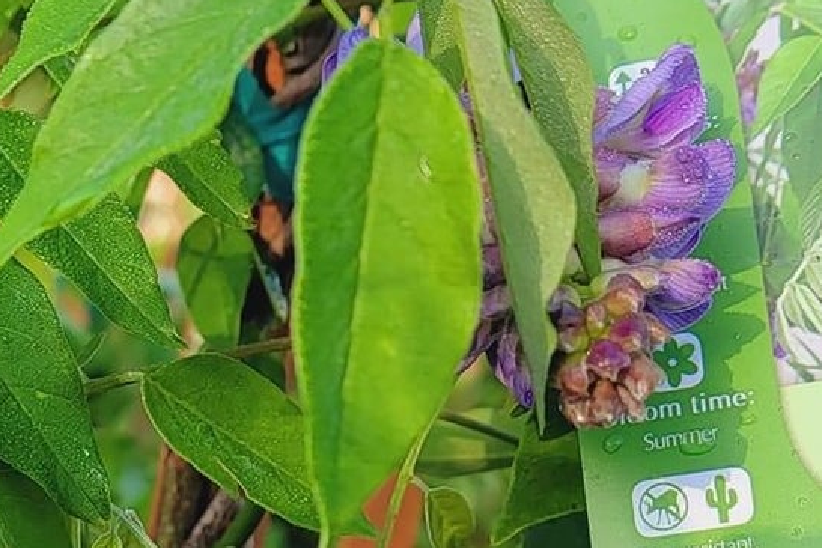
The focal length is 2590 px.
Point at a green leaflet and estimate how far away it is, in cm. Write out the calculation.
Position in the image: (381, 270)
Edges: (353, 526), (399, 50)
Apparent size = √((399 - 353)² + (526 - 50)²) = 478 px
Physical size ≈ 4.8 cm
Depth = focal length × physical size / apparent size = 2590 × 4.8 / 478 = 26.0 cm
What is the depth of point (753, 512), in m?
0.37
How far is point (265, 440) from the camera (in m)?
0.37
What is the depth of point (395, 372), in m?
0.26
